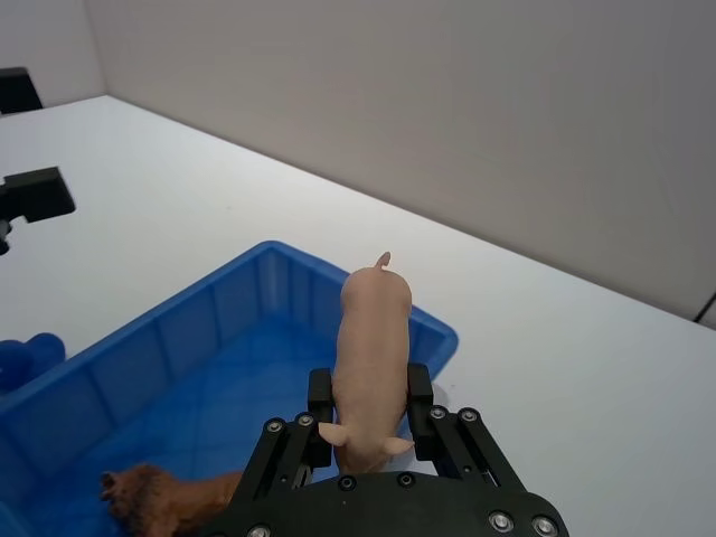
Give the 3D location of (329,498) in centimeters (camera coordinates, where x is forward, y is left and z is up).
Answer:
(10.6, 0.6, -5.6)

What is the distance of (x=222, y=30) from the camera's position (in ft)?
2.012

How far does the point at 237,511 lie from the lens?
0.338ft

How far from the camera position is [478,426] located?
0.470 ft

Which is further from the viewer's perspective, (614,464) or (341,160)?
(341,160)

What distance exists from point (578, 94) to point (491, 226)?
169mm

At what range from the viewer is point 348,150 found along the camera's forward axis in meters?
0.590

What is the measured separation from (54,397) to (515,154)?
450 millimetres

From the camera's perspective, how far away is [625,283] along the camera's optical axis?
46.6 centimetres

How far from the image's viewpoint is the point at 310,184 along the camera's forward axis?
2.009ft

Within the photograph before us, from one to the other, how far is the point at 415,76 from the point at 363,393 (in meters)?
0.426

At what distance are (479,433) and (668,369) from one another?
0.340m

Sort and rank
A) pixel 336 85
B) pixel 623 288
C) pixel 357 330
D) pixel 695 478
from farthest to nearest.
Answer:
1. pixel 336 85
2. pixel 623 288
3. pixel 695 478
4. pixel 357 330

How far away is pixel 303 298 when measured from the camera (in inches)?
14.57

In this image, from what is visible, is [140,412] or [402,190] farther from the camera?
[402,190]

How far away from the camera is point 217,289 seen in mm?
329

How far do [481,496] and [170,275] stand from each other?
397 millimetres

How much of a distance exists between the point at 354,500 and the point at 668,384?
0.379 metres

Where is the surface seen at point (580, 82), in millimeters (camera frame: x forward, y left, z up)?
(402, -206, 172)

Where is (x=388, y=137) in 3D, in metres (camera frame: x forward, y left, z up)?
(0.545, -0.040, 0.164)

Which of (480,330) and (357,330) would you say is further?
(480,330)

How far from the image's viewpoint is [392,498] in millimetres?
106

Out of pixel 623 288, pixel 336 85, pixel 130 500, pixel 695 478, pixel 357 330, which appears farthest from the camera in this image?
pixel 336 85
